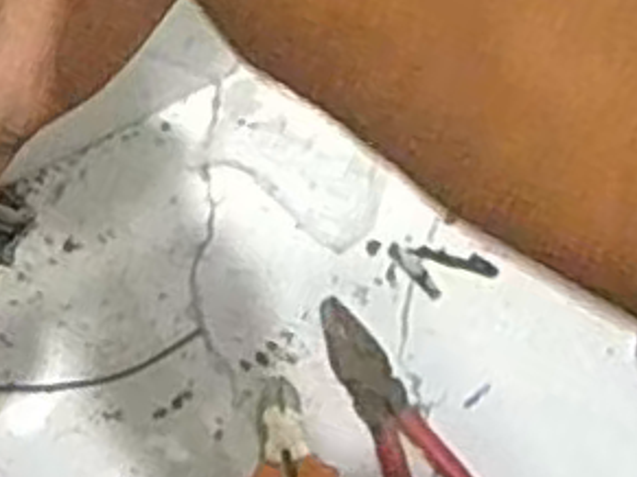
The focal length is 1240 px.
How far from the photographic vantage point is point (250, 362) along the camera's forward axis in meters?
0.69

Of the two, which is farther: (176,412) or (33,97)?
(176,412)

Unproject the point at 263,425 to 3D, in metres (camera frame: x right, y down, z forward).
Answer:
(-0.030, 0.101, 0.673)

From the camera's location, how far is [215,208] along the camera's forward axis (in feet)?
2.37

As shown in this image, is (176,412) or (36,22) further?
(176,412)

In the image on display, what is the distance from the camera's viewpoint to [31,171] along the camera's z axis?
2.325 feet

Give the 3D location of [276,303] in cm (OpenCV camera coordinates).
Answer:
(-2.4, 3.7, 70.7)

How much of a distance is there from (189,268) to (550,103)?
580 mm

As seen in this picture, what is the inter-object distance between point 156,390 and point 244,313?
66 millimetres

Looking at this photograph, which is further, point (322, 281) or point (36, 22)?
point (322, 281)

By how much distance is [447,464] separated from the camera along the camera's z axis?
2.265 ft

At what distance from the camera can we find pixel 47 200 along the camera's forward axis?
0.70 meters

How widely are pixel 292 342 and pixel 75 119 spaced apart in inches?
7.22

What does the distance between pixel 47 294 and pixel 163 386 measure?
0.274 feet

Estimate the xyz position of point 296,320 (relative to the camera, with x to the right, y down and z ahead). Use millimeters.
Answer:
(-13, 46, 704)

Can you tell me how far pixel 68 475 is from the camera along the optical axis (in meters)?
0.66

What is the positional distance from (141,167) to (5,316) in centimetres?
12.1

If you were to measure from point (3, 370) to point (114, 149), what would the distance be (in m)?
0.15

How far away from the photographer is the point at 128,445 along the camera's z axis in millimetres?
672

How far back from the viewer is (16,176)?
708mm

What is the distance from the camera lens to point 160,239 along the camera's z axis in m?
0.71
